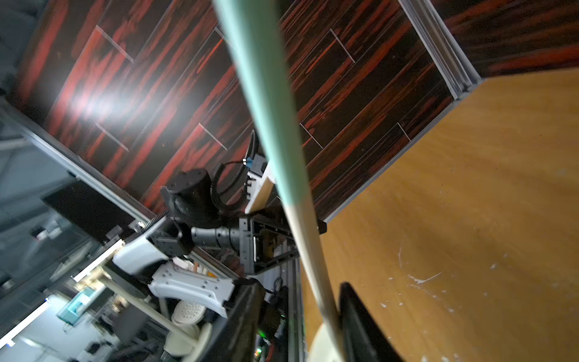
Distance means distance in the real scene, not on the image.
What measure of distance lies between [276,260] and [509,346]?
269 millimetres

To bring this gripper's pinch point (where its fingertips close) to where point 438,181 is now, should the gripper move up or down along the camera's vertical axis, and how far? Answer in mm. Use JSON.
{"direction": "up", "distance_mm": 46}

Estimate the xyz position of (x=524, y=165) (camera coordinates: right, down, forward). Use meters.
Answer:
(0.373, -0.020, 0.324)

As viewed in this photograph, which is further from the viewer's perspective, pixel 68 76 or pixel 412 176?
pixel 68 76

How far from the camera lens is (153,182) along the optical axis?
2.302 ft

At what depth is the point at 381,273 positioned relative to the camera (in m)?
0.394

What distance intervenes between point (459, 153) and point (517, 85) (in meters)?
0.187

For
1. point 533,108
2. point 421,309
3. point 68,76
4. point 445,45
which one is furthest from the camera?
point 68,76

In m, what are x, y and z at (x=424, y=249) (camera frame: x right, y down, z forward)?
(0.235, 0.116, 0.361)

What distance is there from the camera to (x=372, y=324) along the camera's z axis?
6.2 centimetres

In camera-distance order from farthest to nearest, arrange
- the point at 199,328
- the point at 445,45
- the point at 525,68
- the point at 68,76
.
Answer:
1. the point at 199,328
2. the point at 68,76
3. the point at 445,45
4. the point at 525,68

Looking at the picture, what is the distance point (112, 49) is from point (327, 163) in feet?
2.303

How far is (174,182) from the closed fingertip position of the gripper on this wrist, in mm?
263

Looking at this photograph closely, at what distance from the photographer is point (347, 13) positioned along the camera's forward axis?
54.9 cm

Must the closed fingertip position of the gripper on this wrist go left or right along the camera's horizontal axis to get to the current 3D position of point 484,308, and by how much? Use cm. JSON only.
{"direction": "right", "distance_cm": 24.0}

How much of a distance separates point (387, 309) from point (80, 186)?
1006mm

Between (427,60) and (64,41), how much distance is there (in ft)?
3.394

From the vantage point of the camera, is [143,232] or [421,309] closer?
[421,309]

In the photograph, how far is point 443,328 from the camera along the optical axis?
0.271 m

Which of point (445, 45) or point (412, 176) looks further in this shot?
point (445, 45)

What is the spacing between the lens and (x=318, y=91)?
0.614m

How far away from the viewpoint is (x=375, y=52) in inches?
22.95

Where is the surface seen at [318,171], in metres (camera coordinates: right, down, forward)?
(0.090, -0.024, 0.705)

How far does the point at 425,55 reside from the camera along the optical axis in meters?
0.589

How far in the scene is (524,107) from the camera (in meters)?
0.392

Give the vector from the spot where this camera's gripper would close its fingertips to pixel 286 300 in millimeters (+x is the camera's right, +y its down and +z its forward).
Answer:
(-18, 249, 443)

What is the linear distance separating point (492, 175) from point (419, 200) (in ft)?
0.406
